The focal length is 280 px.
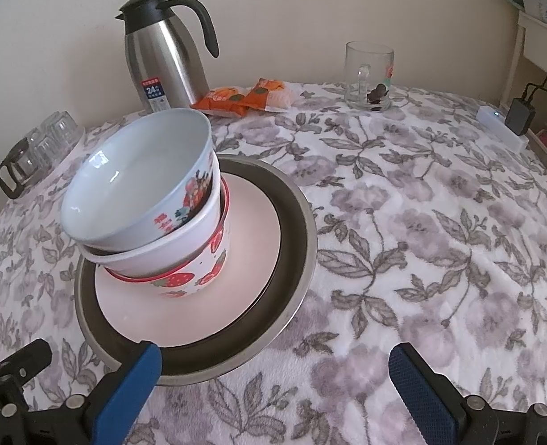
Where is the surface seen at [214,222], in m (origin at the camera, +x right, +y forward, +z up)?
(-0.037, 0.171, 0.000)

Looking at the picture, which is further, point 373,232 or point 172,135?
point 373,232

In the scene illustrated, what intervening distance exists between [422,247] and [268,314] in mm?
181

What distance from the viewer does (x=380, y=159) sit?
34.4 cm

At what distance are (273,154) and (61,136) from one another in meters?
0.539

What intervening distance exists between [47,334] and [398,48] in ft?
2.614

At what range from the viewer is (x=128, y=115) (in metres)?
0.578

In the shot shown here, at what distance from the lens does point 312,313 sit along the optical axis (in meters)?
0.231

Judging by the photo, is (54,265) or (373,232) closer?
(373,232)

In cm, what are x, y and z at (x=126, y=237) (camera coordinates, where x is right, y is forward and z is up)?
(-7.6, 12.8, -0.5)

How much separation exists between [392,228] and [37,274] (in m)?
0.507

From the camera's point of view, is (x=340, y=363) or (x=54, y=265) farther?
(x=54, y=265)

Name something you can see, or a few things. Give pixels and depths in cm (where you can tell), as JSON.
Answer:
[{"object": "glass mug", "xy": [370, 77]}, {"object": "metal plate", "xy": [295, 261], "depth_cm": 20.3}, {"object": "power strip", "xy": [500, 124]}]

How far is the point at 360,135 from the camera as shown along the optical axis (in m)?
0.385

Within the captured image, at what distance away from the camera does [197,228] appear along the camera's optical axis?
6.01 inches

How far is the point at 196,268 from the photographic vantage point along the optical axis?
176mm

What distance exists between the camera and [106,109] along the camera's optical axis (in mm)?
582

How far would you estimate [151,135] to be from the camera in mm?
190
